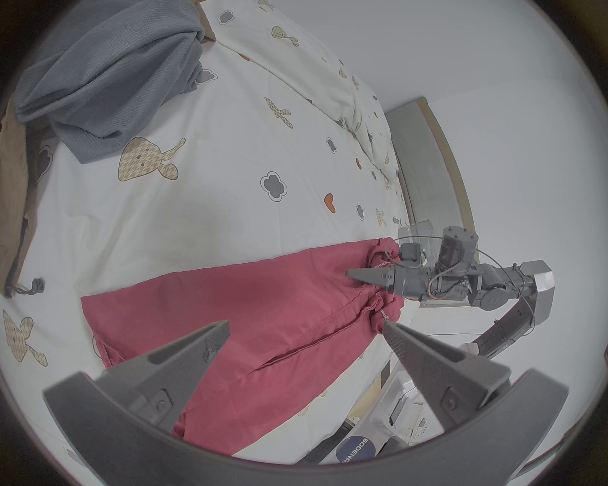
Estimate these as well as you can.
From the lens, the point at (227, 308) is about 151 mm away.
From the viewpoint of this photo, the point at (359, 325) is 322 mm away.
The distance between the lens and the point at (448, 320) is 683 mm.
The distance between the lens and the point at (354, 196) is 425 mm.
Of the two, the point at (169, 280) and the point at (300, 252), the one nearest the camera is the point at (169, 280).
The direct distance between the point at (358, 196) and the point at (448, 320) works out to 899 mm.
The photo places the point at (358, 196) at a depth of 443 mm.
